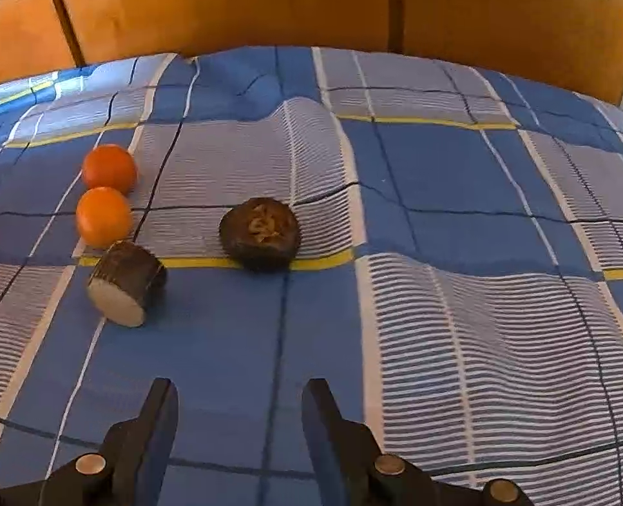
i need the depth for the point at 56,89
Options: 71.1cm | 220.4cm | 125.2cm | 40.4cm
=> 40.4cm
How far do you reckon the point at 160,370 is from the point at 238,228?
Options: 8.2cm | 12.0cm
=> 8.2cm
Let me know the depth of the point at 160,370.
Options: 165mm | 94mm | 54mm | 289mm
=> 165mm
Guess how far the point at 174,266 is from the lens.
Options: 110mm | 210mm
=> 210mm
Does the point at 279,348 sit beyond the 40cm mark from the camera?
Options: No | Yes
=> No
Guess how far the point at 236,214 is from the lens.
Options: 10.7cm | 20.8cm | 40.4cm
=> 20.8cm
